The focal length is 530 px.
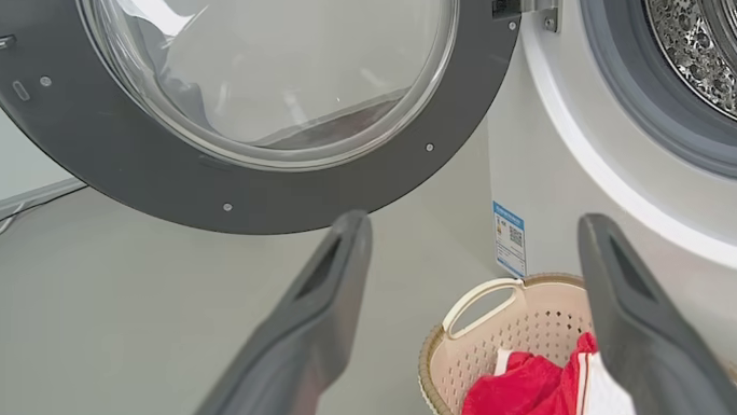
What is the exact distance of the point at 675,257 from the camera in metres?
0.46

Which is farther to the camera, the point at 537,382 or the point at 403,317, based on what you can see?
the point at 403,317

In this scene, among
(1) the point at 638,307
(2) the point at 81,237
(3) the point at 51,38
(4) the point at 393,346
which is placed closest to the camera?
(1) the point at 638,307

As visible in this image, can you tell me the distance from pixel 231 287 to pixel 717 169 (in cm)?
69.6

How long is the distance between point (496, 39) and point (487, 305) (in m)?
0.32

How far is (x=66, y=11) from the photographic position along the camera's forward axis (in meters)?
0.39

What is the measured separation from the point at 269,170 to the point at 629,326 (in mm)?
427

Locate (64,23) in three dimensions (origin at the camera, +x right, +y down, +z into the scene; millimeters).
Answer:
(-201, -123, 389)

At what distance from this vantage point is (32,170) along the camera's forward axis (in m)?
1.06

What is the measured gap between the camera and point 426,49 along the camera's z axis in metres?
0.47

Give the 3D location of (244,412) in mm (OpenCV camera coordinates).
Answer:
(-15, 26, 69)

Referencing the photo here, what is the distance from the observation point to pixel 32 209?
1.23 metres

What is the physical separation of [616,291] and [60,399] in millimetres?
799

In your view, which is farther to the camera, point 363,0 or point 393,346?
point 393,346

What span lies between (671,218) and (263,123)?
374 millimetres

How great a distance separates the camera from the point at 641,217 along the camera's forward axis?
0.47 m

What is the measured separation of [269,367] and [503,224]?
0.65 m

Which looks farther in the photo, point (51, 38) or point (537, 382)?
point (537, 382)

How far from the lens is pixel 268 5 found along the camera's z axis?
410mm

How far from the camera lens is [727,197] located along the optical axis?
41.1 centimetres

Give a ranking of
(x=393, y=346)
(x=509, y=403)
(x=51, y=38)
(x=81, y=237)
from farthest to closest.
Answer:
(x=81, y=237), (x=393, y=346), (x=509, y=403), (x=51, y=38)

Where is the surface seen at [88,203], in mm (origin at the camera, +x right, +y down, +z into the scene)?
(-584, -7, 1220)

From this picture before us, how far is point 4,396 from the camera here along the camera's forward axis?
2.435 feet
